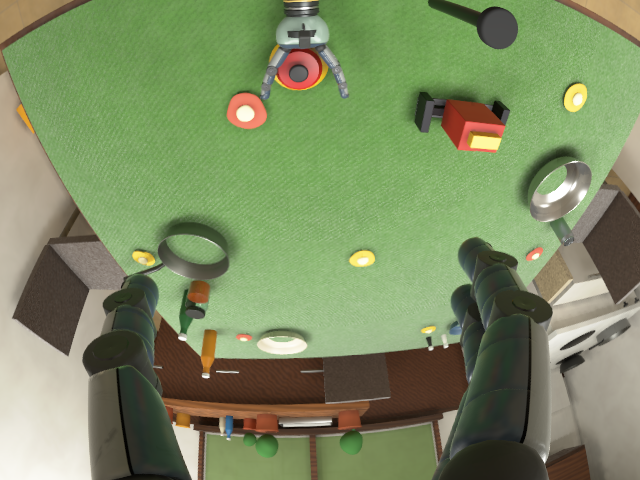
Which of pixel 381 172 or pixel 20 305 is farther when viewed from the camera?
pixel 20 305

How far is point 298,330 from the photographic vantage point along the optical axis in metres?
1.492

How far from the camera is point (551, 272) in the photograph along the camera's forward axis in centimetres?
163.5

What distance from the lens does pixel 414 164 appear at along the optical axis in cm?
75.8

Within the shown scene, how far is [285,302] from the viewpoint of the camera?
4.150ft

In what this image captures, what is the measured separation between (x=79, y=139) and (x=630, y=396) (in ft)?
13.856

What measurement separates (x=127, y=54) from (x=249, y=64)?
275 mm

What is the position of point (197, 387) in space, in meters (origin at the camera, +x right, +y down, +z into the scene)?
(-1.011, 1.218, 2.202)

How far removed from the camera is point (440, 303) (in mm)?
1369

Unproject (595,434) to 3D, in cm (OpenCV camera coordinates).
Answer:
(307.0, 216.7, 193.1)

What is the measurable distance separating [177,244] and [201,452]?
258.0 cm

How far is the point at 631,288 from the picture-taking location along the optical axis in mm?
1064

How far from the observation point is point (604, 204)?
1230 mm

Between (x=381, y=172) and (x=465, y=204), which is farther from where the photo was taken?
(x=465, y=204)

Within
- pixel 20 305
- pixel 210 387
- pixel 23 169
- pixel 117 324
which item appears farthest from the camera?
pixel 210 387

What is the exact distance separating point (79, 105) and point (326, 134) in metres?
0.625

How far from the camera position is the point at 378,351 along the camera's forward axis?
1816 millimetres

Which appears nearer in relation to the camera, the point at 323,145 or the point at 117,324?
the point at 117,324

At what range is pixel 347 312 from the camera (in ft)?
4.476

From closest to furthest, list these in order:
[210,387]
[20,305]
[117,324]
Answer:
[117,324] < [20,305] < [210,387]

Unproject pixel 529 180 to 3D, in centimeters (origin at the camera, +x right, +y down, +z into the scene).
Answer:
(66.0, -18.7, 80.1)

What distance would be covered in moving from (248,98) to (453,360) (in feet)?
11.023
